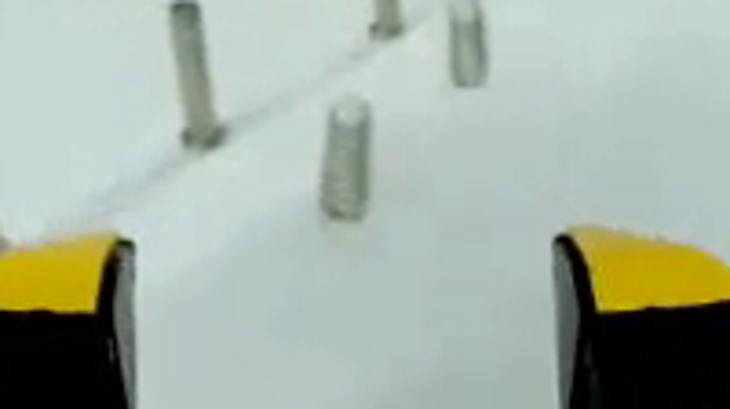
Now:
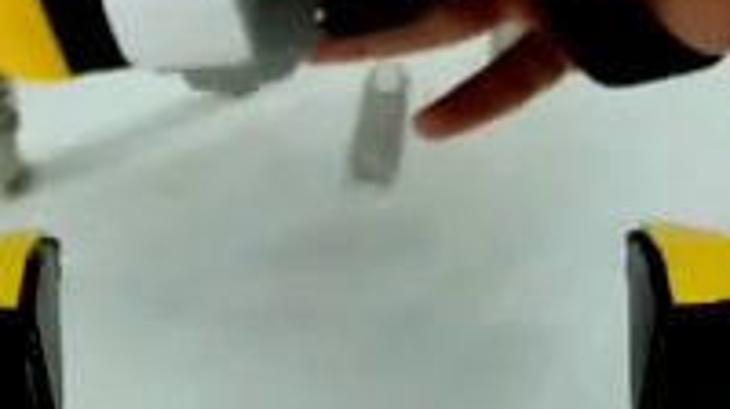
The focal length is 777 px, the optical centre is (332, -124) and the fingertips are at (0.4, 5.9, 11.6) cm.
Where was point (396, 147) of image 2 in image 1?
[364, 178]
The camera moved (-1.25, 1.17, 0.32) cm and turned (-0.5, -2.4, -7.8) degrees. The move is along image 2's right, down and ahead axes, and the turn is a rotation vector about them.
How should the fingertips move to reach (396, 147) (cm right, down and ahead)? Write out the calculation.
Match in image 1: (364, 178)
Lens distortion: too large to triangulate
Estimated depth ≈ 24.4 cm
Right of the camera ≈ 2.1 cm
Down from the camera ≈ 8.9 cm
Offset = (right, down, depth) - fingertips = (2.1, 8.9, 24.4) - (0.4, 5.9, 11.6) = (1.7, 3.0, 12.8) cm
Would closing now pinch that exact spot? no
